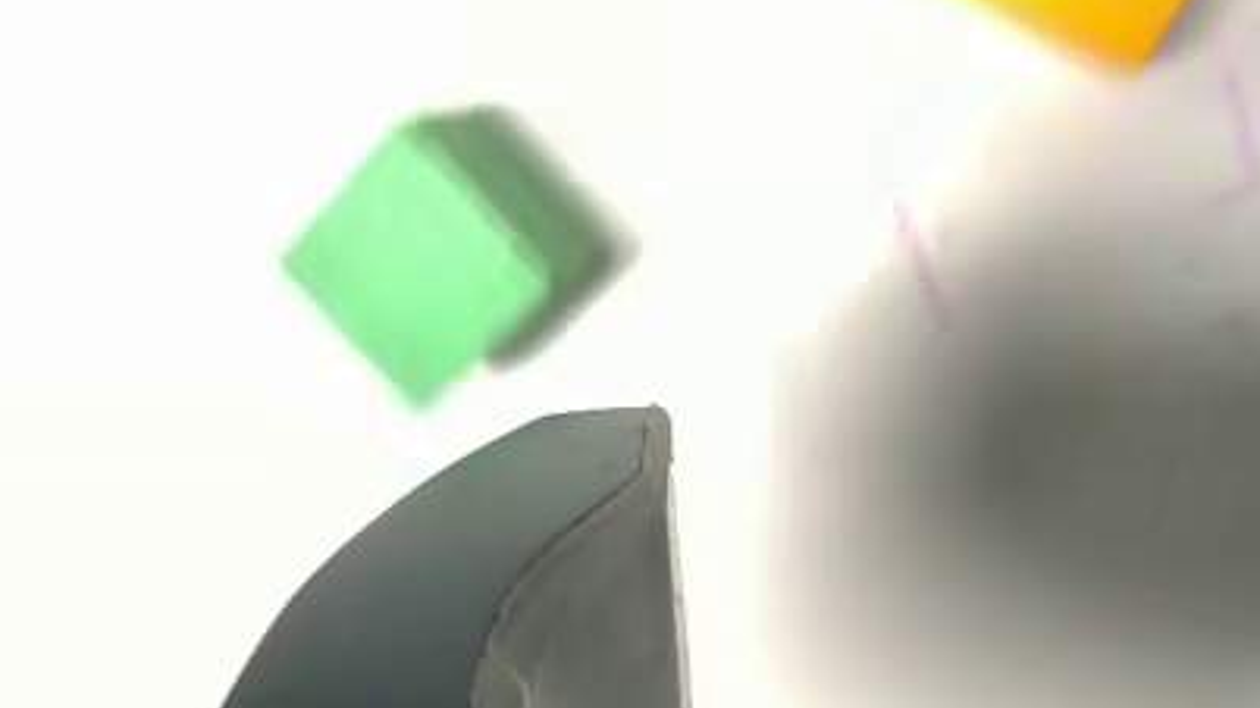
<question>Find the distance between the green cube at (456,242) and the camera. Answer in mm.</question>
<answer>216</answer>
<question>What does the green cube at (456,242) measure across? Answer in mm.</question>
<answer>40</answer>
